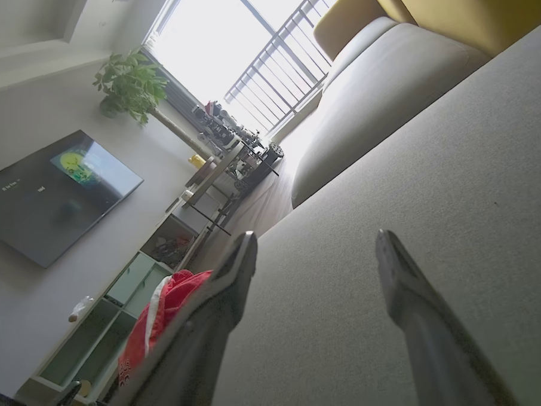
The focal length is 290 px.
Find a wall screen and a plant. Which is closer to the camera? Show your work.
Wall screen: pixel (43, 193), depth ~ 227.0 cm
Plant: pixel (129, 86), depth ~ 316.4 cm
Comparison: 227.0 < 316.4
Closer to the camera: wall screen
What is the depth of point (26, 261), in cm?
201.9
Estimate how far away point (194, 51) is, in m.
3.91
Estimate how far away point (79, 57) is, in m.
3.18
